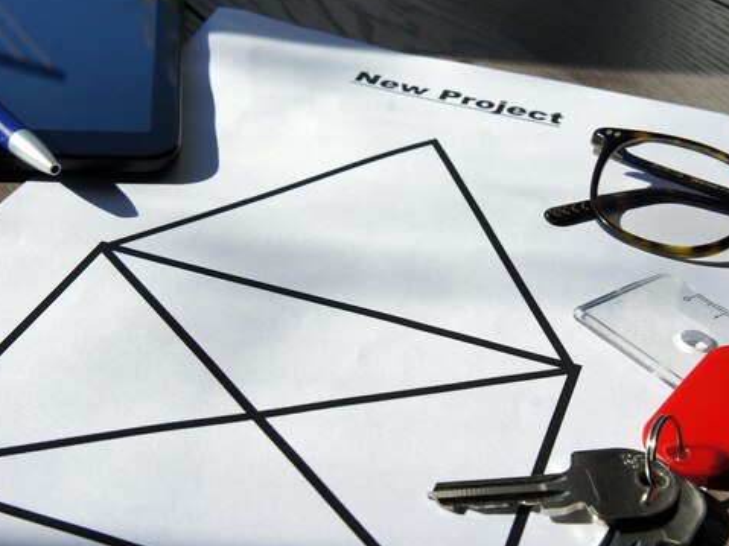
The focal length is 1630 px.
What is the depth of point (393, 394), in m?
0.377
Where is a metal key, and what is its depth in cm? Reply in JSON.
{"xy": [576, 488], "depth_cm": 35.3}
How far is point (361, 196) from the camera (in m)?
0.442
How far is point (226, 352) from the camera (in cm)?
38.6
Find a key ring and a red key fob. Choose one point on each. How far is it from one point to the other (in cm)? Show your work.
Key ring: at (655, 441), depth ≈ 35.2 cm
Red key fob: at (719, 409), depth ≈ 37.0 cm
Gap in the image plane ≈ 1.9 cm
Depth gap = 37.0 - 35.2 = 1.8 cm
Total distance = √(gap in the image plane² + depth gap²) = √(1.9² + 1.8²) = 2.6 cm
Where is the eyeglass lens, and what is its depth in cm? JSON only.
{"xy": [674, 193], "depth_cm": 45.6}
